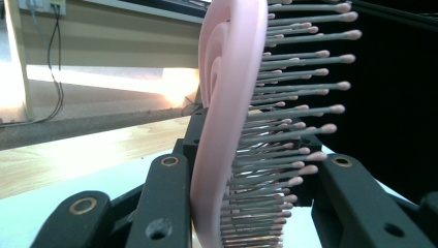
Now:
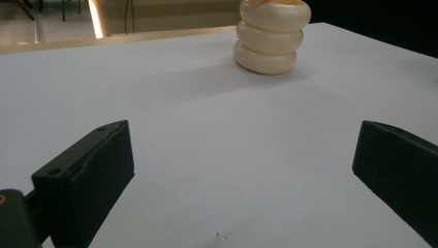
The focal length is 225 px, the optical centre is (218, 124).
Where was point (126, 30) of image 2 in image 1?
[49, 62]
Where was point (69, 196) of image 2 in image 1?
on the gripper
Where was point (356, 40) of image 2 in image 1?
hidden
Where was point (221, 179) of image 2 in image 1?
out of view
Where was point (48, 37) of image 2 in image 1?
out of view
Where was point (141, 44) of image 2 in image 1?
out of view
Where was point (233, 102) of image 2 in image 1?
out of view
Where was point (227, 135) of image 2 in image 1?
out of view
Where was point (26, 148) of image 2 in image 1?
out of view
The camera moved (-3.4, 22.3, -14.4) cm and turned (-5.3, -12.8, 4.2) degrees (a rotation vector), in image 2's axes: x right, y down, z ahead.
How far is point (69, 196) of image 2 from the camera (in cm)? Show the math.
Same point in image 1: it moves with the camera, so can't triangulate
Depth by eye ≈ 5.7 cm
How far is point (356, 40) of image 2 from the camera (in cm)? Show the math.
Same point in image 1: hidden, so can't triangulate
Depth by eye ≈ 55.4 cm
